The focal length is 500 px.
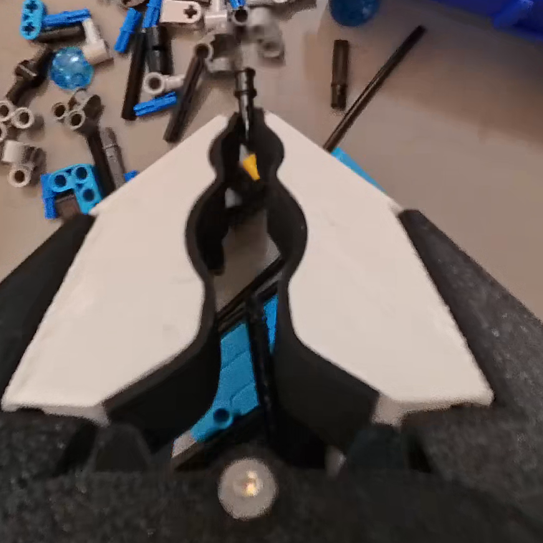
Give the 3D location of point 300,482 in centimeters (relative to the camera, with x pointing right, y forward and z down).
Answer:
(0.3, 5.8, 2.1)

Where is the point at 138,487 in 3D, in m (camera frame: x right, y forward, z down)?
(-0.014, 0.057, 0.021)

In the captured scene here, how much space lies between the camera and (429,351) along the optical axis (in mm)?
74

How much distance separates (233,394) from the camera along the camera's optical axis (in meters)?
0.180

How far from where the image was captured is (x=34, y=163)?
0.172 metres

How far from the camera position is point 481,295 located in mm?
82

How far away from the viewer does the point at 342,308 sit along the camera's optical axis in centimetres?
7.9

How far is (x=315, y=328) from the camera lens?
0.251 feet

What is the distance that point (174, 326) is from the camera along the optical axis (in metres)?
0.076

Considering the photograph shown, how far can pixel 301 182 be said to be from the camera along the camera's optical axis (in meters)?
0.102

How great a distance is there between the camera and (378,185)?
0.168m
